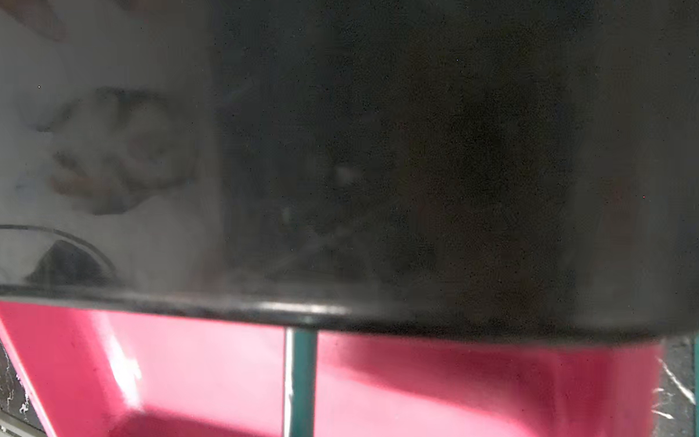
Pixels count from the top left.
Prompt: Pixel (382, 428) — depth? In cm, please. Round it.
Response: Looks like 12 cm.

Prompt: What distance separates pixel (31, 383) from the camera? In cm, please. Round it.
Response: Estimated at 12 cm.

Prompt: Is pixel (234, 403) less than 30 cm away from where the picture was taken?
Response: Yep.

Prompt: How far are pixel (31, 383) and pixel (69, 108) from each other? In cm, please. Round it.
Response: I'd say 12 cm.

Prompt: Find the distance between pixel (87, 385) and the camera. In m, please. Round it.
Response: It's roughly 0.14 m from the lens.

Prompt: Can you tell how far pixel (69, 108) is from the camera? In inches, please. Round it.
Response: Approximately 2 in.

